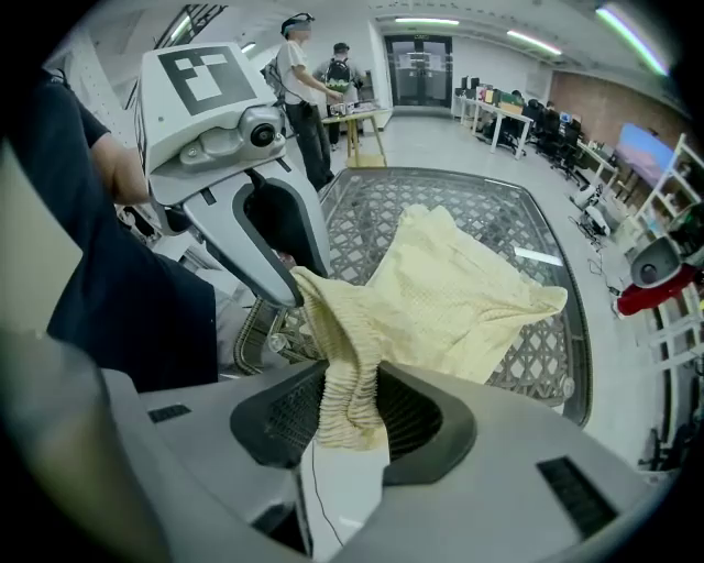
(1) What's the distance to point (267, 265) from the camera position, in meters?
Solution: Approximately 0.099 m.
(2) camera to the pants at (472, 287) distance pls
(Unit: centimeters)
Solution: Approximately 21.5 cm.
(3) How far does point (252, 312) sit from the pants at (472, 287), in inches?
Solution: Approximately 14.5 in.
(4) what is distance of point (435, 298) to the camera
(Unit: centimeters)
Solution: Approximately 21.6 cm.
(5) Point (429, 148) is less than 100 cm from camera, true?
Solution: No.
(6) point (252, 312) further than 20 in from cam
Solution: No.
